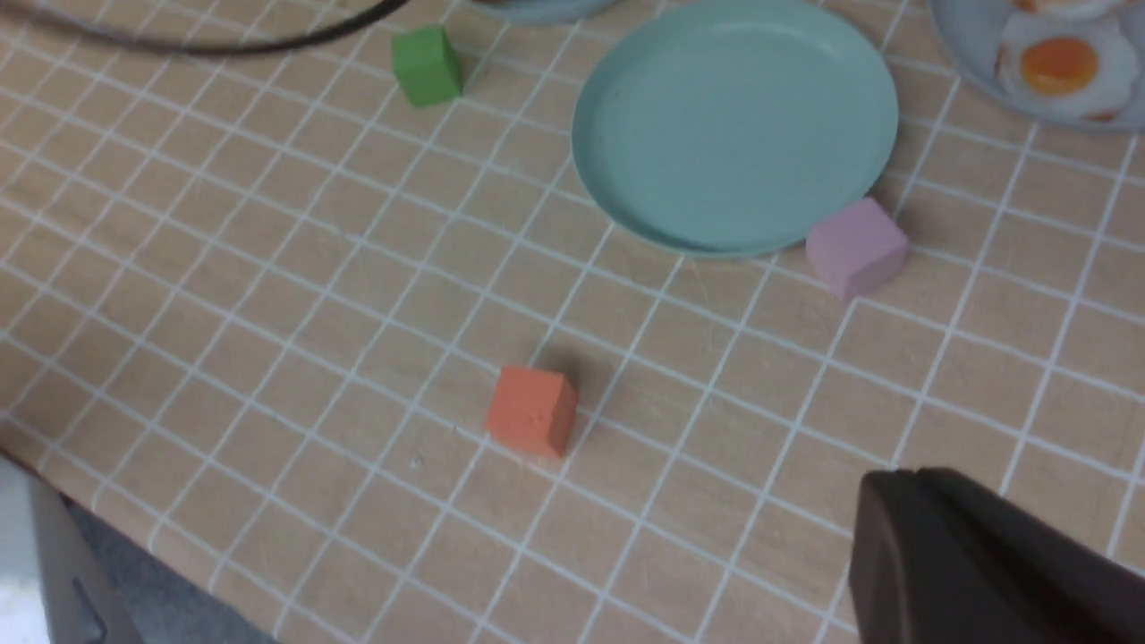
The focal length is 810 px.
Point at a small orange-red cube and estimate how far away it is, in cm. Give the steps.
Pixel: (532, 411)
Opposite edges: (491, 402), (574, 420)
Span in the image = √((574 − 491)² + (420 − 402)²) = 85 px
Physical span ≈ 4.5 cm
Distance from the camera = focal length × physical span / span in the image = 810 × 4.5 / 85 = 42.9 cm
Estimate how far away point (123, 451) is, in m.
0.49
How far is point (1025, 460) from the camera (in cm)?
38.2
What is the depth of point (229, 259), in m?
0.53
